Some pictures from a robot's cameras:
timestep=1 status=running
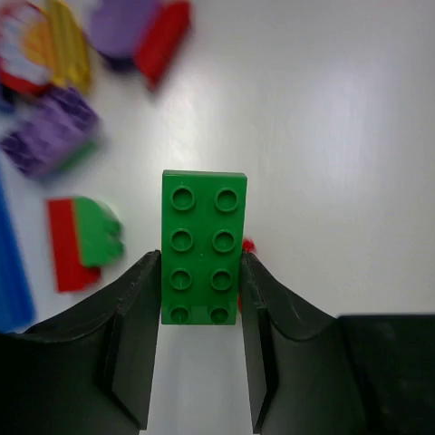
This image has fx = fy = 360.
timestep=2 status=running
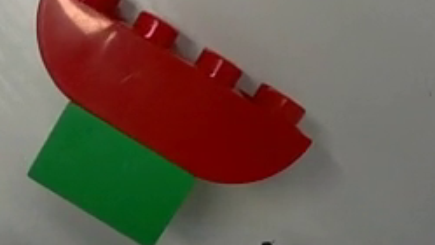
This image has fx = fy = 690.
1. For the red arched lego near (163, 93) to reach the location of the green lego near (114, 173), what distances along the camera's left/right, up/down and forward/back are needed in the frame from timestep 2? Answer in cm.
1.0 to the left, 1.7 down and 0.4 forward
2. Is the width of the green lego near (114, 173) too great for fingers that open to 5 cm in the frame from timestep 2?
no
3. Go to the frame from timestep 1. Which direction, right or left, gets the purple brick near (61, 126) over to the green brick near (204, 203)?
right
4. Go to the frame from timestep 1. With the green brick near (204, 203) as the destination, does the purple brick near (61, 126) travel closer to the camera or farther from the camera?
closer
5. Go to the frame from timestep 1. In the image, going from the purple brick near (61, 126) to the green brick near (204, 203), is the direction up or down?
down
